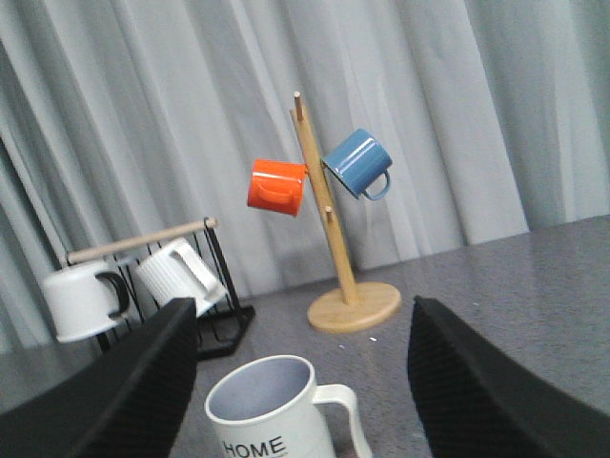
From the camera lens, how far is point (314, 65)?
749 millimetres

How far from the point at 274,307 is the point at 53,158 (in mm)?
468

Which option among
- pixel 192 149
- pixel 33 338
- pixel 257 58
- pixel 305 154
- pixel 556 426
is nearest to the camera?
pixel 556 426

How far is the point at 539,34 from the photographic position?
0.682 meters

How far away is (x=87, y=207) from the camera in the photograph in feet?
2.791

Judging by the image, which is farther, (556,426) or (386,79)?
(386,79)

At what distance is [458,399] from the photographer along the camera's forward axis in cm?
8.6

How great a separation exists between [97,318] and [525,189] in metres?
0.680

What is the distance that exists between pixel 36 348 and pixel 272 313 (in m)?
0.435

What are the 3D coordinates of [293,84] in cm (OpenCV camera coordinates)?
(-1.5, -22.0, 77.7)

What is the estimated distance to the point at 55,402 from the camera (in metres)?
0.070

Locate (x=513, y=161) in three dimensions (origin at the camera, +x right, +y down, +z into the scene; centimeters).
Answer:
(34.0, -9.0, 75.9)

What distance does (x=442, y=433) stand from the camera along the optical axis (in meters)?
0.095

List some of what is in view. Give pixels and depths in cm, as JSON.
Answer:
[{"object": "cup", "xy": [277, 411], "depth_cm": 31.0}]

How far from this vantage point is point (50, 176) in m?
0.857

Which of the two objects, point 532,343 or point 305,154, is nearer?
point 532,343

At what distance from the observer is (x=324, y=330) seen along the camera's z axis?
2.062ft

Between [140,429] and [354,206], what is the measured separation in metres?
0.723
